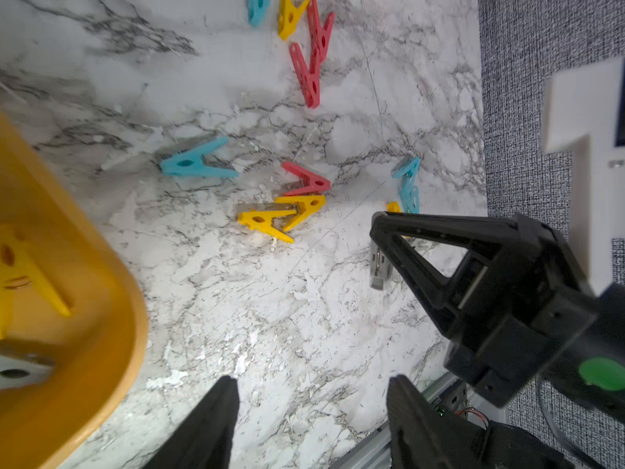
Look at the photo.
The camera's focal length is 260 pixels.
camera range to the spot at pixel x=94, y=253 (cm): 12
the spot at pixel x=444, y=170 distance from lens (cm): 43
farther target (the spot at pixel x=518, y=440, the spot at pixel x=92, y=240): spot at pixel x=518, y=440
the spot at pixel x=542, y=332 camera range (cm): 10
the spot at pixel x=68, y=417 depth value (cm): 12
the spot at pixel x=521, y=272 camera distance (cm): 12
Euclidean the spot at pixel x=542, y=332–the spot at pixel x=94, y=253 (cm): 19
